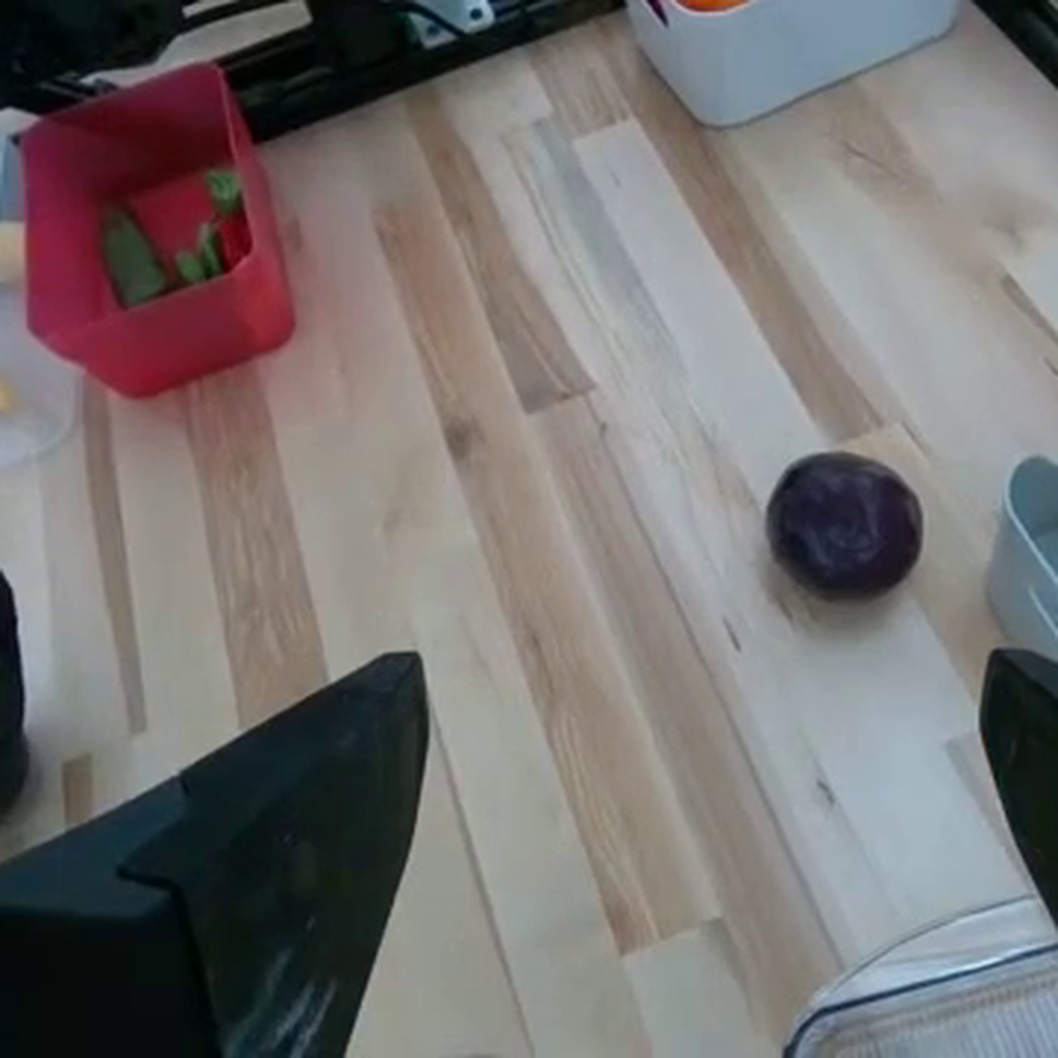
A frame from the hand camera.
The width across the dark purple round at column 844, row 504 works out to 6.3 centimeters.
